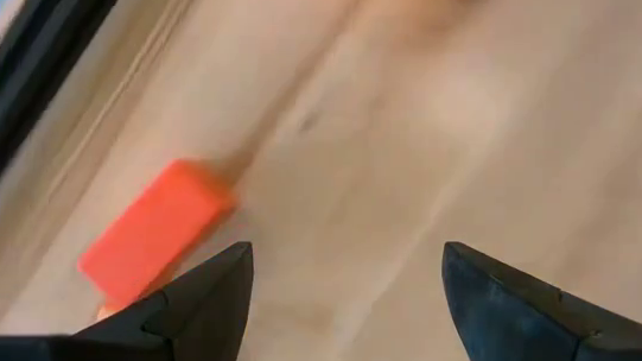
Tell me the distance from the viewpoint to point x=633, y=195. In centimeters, please. No need to be exact. Just the number. -> 18
Tell me the distance from the viewpoint to point x=292, y=278. In centimeters, please. No need to be exact. Just the number. -> 19
Tell me the distance from the viewpoint to point x=425, y=207. In centimeters, please. No need to be exact. Just the number. -> 18
Tell me the distance from the viewpoint to point x=380, y=208. In centimeters, please. No need to be exact. Just the number. -> 18
